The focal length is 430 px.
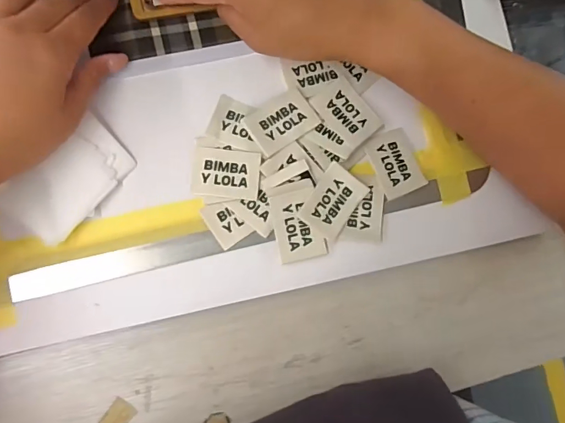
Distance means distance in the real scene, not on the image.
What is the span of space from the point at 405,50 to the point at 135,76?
18.8 cm

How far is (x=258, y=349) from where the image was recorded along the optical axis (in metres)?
0.32

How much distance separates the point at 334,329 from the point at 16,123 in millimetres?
253

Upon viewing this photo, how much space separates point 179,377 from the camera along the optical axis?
319 millimetres

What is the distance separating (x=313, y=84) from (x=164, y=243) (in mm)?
160

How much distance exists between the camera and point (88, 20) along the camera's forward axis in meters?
0.28

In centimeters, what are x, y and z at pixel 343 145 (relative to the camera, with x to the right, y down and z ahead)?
(4.4, -4.9, 31.3)

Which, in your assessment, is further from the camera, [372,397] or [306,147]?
[306,147]

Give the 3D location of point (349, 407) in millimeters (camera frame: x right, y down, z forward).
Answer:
(38, 113, 251)

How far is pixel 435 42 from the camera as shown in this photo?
255 mm

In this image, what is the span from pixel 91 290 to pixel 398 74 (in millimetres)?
250

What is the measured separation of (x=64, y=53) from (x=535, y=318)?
404 mm

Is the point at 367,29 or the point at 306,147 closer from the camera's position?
the point at 367,29

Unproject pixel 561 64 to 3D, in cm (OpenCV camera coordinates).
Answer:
(23.8, -12.6, 35.8)

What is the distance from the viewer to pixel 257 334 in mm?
323

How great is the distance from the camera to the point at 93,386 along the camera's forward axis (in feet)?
1.01

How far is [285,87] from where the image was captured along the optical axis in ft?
1.04

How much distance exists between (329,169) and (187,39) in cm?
14.4

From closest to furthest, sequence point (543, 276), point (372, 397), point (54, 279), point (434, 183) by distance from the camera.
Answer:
point (372, 397)
point (54, 279)
point (434, 183)
point (543, 276)

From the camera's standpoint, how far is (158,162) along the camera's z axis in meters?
0.31

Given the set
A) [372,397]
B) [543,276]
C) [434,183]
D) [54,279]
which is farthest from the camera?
[543,276]

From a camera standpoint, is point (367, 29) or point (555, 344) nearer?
point (367, 29)

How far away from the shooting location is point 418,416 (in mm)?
236
